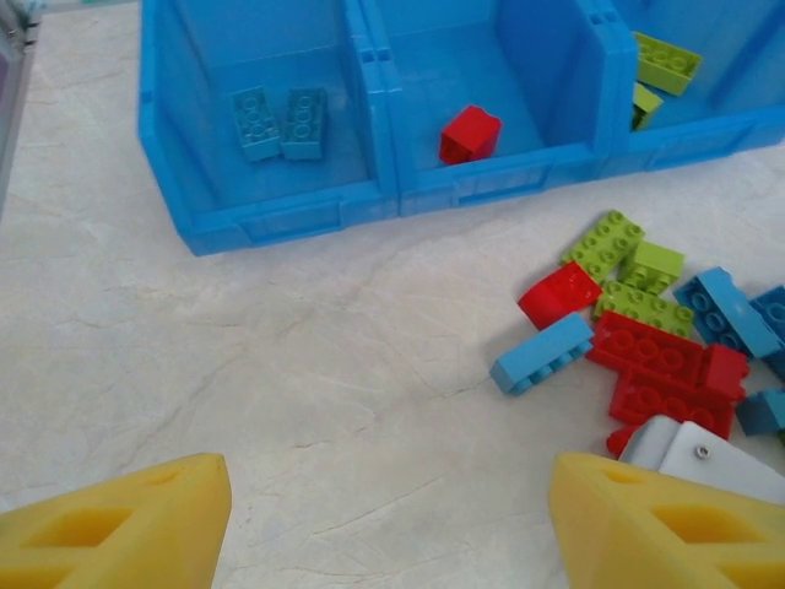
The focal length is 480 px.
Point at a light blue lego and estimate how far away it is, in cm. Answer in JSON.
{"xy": [762, 411], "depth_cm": 29.0}
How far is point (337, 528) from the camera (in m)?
0.29
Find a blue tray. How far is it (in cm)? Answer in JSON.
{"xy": [548, 66], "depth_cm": 37.4}
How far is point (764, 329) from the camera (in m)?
0.30
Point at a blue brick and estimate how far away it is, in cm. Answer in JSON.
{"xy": [541, 356], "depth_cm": 30.2}
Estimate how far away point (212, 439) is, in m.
0.32
